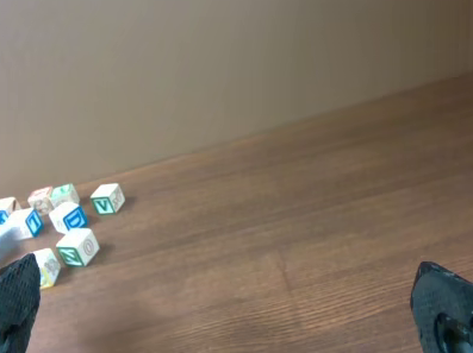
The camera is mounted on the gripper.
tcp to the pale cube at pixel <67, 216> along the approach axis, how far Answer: 0.329 metres
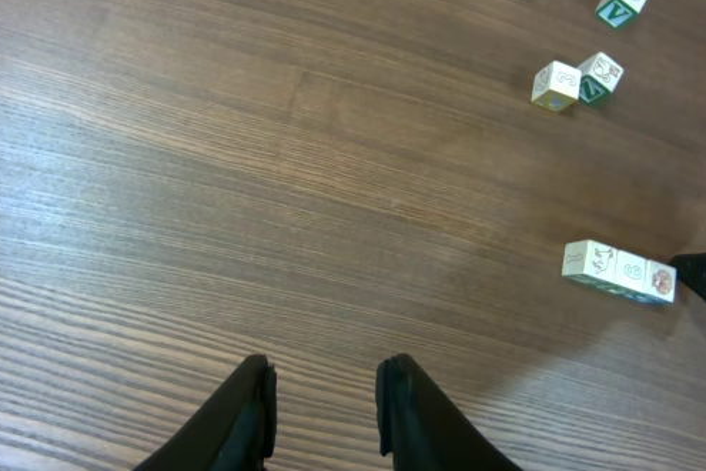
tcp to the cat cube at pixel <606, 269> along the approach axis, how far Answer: 0.253 metres
